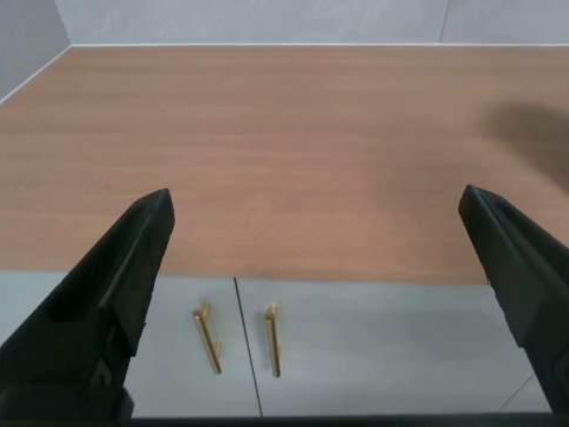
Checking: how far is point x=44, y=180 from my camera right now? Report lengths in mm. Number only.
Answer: 491
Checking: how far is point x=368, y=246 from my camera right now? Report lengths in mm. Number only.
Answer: 399
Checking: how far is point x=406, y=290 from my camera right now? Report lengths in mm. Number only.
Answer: 395
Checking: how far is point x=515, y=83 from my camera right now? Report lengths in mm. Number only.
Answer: 680
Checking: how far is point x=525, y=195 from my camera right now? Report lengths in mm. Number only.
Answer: 455
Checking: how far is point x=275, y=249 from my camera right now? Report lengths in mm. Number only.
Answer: 398
